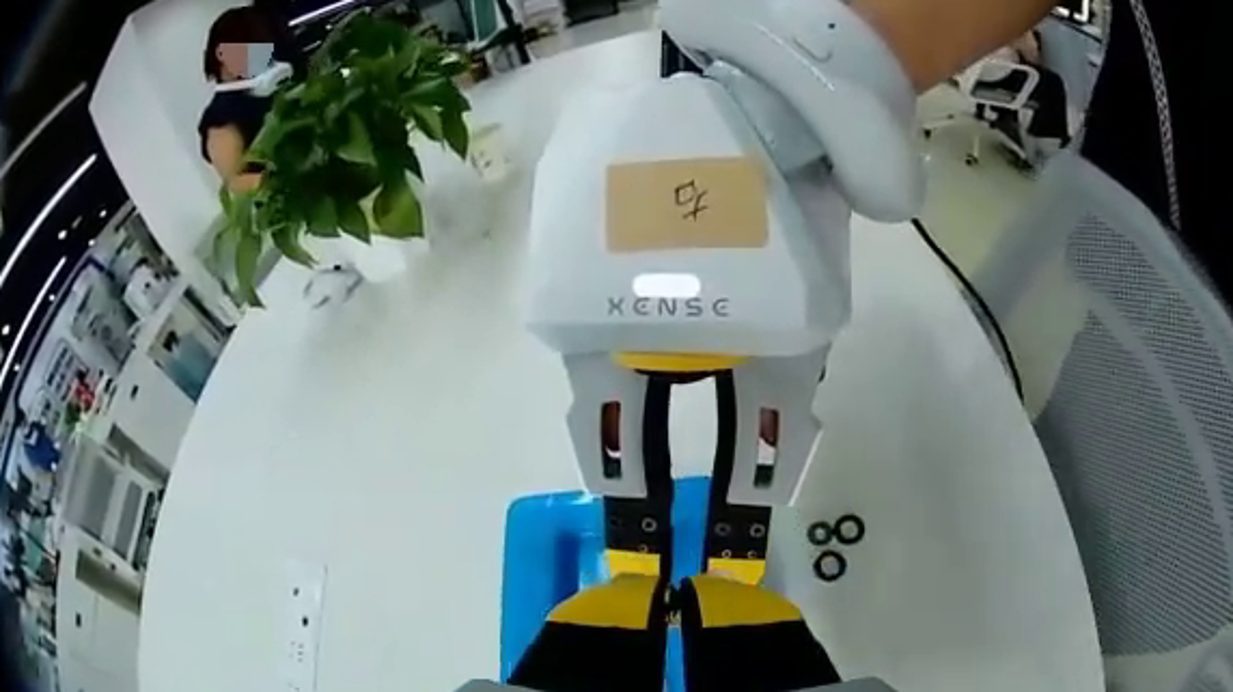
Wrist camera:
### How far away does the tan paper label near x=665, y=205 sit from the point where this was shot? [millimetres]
67mm

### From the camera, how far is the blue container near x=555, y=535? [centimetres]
26.3cm

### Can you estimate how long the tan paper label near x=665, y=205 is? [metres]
0.025m

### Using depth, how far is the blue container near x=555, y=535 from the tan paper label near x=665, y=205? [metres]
0.244m

